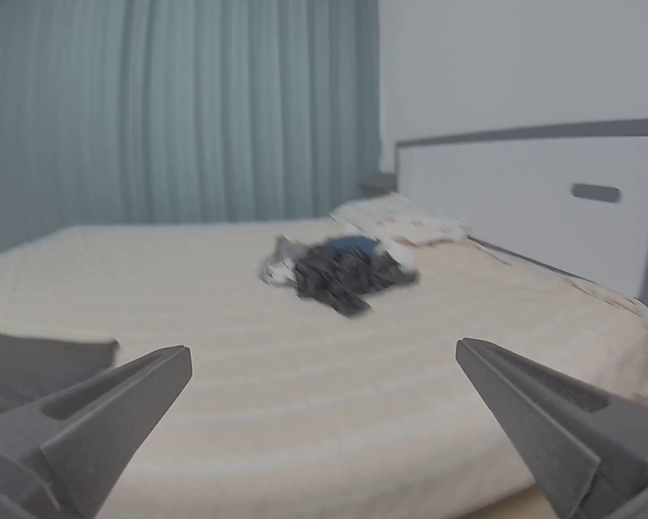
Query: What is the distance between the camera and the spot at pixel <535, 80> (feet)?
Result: 2.3
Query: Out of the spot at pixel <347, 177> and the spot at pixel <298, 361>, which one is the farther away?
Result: spot at pixel <347, 177>
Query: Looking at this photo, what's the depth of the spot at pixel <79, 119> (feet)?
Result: 4.7
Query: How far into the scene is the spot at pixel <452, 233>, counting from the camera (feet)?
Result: 3.8
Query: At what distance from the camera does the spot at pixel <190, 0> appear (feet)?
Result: 4.4
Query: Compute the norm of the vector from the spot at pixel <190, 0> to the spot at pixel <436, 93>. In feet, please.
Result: 5.6
